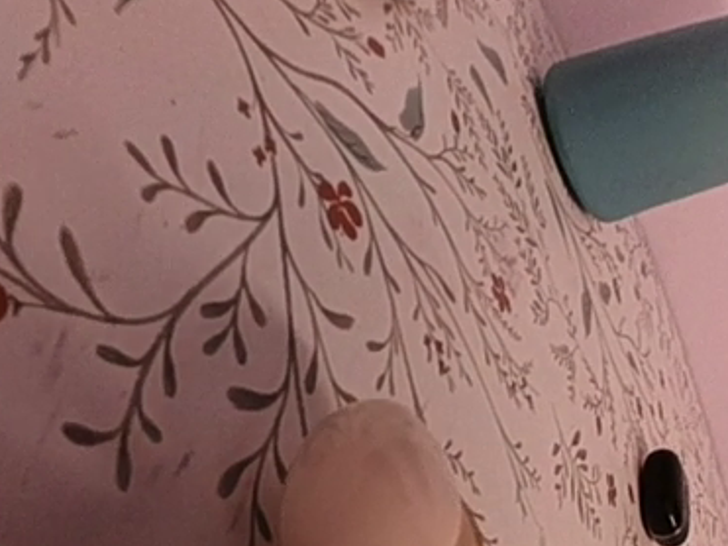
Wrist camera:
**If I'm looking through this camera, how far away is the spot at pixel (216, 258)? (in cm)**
Roughly 10.8 cm.

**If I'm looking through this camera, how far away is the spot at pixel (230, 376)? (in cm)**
Roughly 10.3 cm.

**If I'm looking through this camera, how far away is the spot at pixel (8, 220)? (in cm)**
Roughly 7.8 cm.

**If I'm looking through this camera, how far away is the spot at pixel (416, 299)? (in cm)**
Roughly 15.6 cm.

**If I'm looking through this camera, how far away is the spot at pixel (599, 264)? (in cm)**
Roughly 30.4 cm.

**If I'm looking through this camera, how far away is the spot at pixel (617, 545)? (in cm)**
Roughly 23.5 cm.

